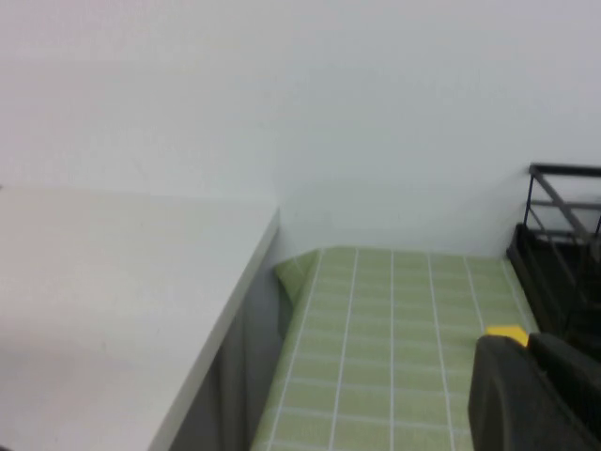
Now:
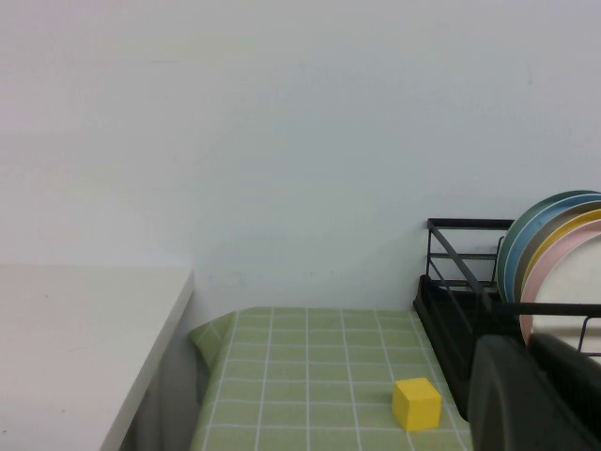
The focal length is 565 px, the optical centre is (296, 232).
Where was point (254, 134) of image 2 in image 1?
[350, 66]
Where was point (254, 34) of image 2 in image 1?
out of view
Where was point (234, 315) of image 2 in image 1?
[318, 252]
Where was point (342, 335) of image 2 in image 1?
[429, 279]
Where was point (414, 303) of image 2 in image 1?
[508, 251]
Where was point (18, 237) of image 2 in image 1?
[116, 165]
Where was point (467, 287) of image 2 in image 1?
[572, 239]
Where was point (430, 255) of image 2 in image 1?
[530, 202]
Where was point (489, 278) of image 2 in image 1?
[594, 230]
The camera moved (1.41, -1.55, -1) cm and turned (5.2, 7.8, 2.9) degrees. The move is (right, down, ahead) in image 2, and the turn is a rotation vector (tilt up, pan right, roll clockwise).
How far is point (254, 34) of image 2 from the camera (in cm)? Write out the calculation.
Match in image 1: out of view, so can't triangulate
Depth ≈ 71.5 cm
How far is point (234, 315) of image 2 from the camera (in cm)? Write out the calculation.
Match in image 1: (318, 252)
Lens distortion: small
Without the rotation = (318, 252) rotated by (-5.2, -7.8, -2.9) degrees = (243, 305)
Disparity in y = 305 − 315 = -10 px
Pixels from centre = 305 − 232 = 73 px
Depth = (focal length × move down − pixels from centre × move ahead) / disparity = (565 × (-1.55) − 73 × (-1)) / (-10) = (-875.75 − (-73)) / (-10) = -802.75 / (-10) = 80.3 cm
